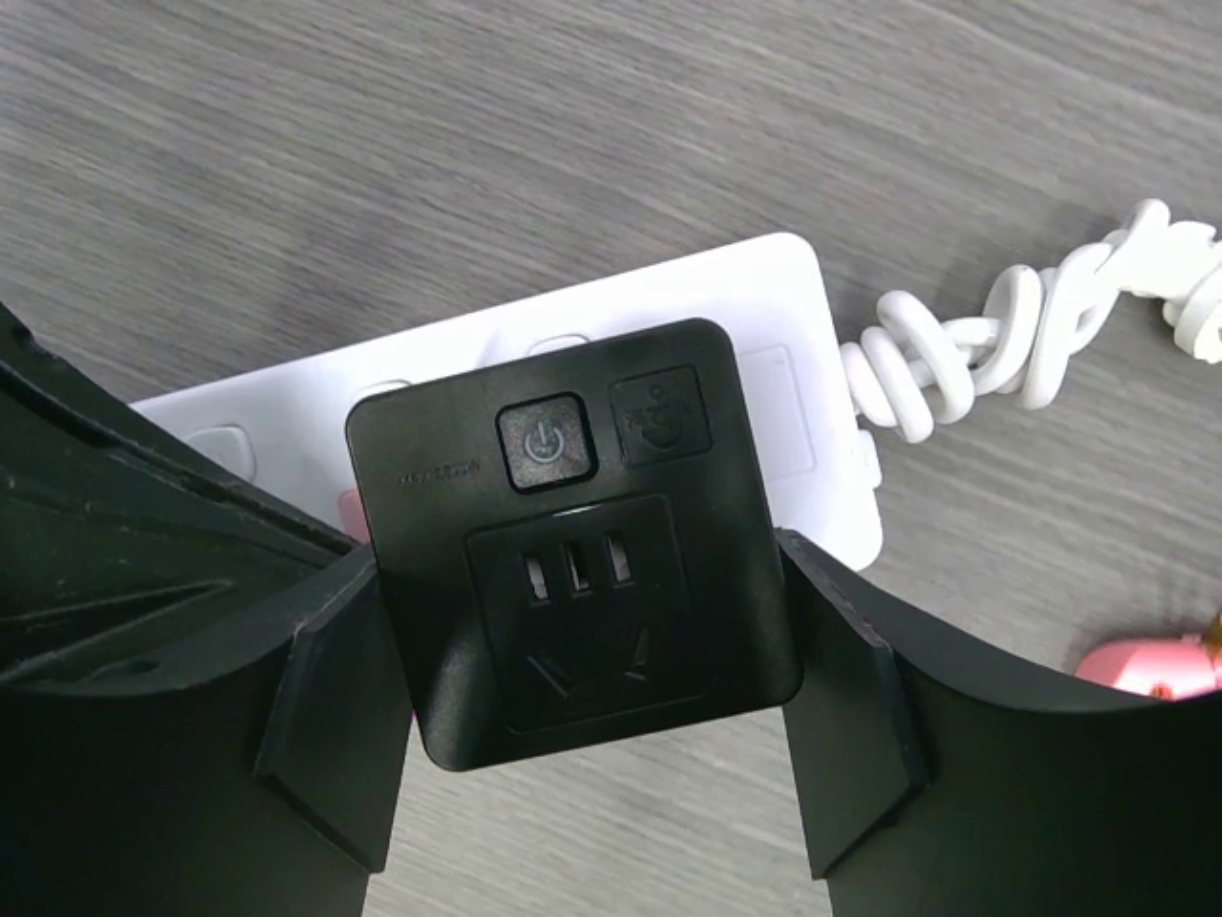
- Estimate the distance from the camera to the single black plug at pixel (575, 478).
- 108 mm, roughly.
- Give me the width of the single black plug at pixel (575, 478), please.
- It's about 58 mm across.
